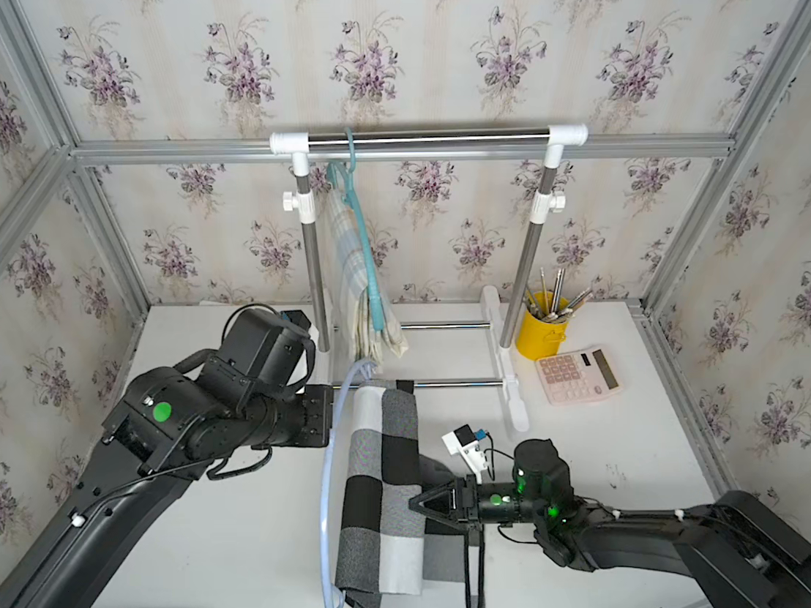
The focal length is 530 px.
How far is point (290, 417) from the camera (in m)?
0.531
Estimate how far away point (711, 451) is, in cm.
104.8
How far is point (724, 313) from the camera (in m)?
1.047
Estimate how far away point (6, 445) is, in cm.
82.4
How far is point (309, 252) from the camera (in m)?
0.885
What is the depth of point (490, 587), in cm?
83.8
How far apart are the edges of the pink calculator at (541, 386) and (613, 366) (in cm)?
15.1
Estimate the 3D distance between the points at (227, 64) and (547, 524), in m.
0.865
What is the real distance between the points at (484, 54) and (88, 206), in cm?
77.5
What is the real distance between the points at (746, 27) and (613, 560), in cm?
84.9
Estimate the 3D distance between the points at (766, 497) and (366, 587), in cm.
73.6
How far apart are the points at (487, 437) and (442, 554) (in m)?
0.218
